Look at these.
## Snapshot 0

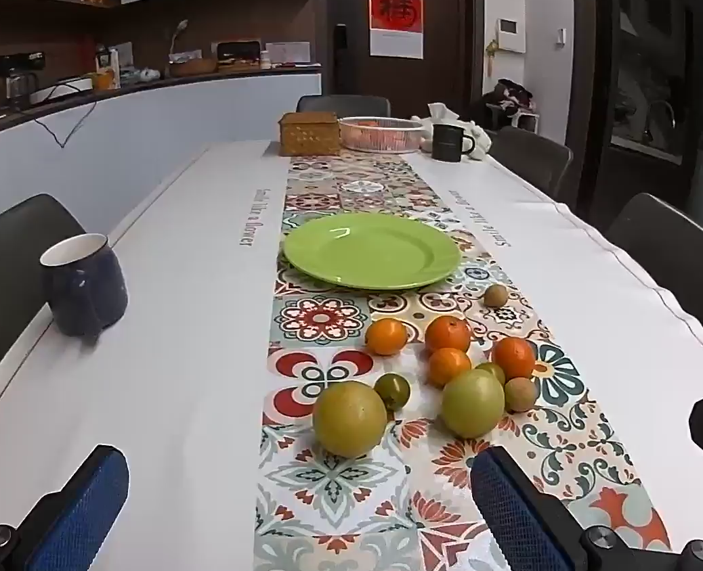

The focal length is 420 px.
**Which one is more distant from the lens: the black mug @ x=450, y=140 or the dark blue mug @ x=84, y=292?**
The black mug.

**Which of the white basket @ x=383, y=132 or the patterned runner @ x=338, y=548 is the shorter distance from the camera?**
The patterned runner.

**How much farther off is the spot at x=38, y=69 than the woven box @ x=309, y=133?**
26.4 cm.

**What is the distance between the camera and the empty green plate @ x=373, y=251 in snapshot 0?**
54.5 cm.

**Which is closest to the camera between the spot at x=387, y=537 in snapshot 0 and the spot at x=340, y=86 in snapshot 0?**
The spot at x=387, y=537 in snapshot 0.

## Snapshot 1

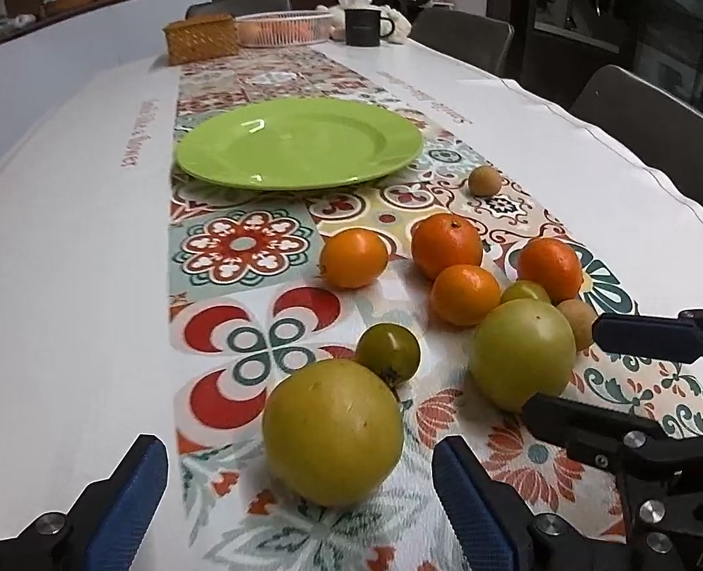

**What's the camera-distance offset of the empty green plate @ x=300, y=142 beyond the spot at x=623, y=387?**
19.0 cm.

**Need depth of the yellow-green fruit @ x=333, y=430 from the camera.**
12.1 cm.

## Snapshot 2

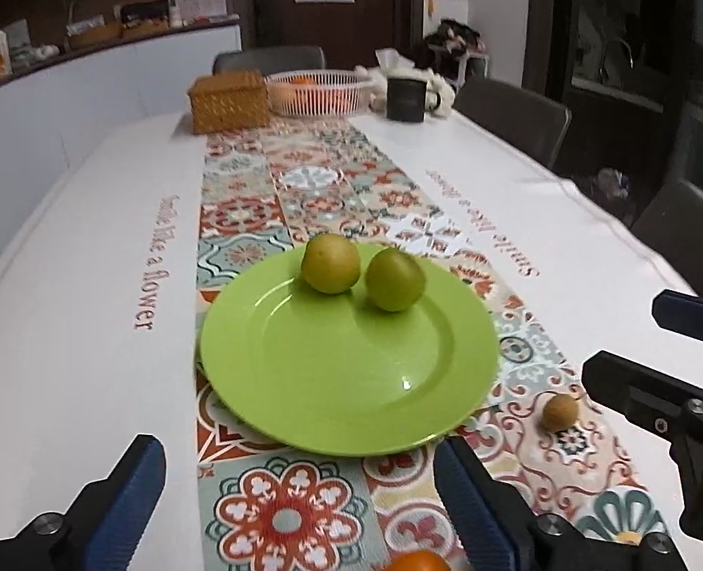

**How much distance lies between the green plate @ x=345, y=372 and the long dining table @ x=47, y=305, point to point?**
31.0 cm.

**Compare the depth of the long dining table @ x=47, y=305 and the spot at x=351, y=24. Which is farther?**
The spot at x=351, y=24.

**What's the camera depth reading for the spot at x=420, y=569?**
15.9 cm.

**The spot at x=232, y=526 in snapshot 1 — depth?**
13.2 cm.

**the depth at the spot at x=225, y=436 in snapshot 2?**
24.4 cm.

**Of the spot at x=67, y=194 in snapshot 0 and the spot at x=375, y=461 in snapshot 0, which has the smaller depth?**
The spot at x=375, y=461 in snapshot 0.

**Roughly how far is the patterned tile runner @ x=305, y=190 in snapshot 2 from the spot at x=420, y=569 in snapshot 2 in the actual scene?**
47.0 cm.

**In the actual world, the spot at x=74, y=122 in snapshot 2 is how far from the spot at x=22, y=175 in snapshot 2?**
50.9 cm.

